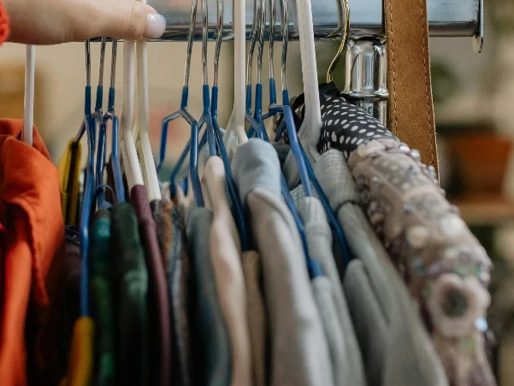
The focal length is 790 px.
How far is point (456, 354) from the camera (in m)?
0.462
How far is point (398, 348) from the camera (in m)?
0.465
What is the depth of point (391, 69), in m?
0.675
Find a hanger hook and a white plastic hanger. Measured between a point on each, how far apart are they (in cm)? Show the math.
Hanger hook: pixel (102, 62), depth ≈ 70.8 cm
White plastic hanger: pixel (127, 118), depth ≈ 67.6 cm
Gap in the image plane ≈ 6.0 cm
Depth gap = 70.8 - 67.6 = 3.2 cm
Straight-line distance = sqrt(gap in the image plane^2 + depth gap^2) = sqrt(6.0^2 + 3.2^2) = 6.8 cm
